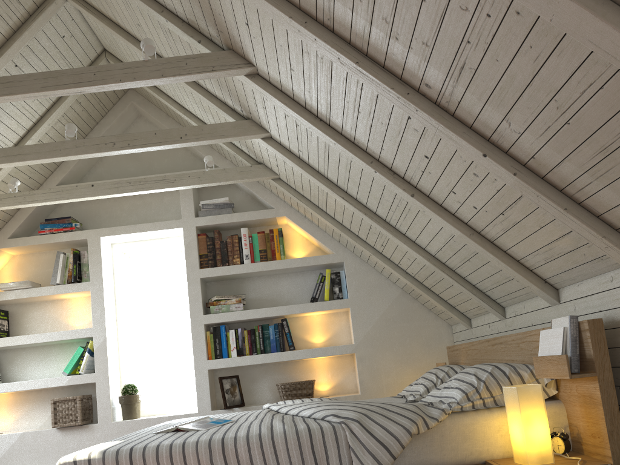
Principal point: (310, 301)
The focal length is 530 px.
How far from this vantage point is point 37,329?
398 centimetres

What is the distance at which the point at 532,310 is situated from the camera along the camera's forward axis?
2.31 m

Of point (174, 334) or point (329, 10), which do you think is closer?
point (329, 10)

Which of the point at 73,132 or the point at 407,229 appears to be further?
the point at 73,132

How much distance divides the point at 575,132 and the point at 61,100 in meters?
3.30

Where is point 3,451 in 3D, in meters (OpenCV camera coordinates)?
(-2.12, 1.03, 3.68)

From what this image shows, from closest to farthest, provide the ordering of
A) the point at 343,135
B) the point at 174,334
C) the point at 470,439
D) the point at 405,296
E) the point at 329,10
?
the point at 329,10
the point at 470,439
the point at 343,135
the point at 405,296
the point at 174,334

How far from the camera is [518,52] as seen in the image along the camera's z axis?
115 centimetres

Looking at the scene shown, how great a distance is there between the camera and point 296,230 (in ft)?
13.3

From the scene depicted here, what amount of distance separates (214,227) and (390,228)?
1.66 meters

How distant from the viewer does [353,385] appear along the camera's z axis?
3886 mm

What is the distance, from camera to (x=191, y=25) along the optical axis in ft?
7.26

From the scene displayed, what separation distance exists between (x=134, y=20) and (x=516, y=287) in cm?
223

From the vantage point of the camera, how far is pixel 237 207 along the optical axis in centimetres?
408

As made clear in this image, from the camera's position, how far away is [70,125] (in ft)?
9.24

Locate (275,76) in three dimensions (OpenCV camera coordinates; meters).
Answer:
(-0.14, -0.89, 2.10)

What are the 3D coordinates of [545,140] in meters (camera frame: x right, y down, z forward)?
(0.59, -0.41, 1.34)

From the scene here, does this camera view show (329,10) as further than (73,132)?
No

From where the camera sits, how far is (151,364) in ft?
13.4

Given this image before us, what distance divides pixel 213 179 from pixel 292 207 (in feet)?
2.33

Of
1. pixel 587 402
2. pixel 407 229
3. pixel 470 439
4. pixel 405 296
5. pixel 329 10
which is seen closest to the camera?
pixel 329 10

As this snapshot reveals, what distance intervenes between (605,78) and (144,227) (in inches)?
131

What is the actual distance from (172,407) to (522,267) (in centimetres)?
273
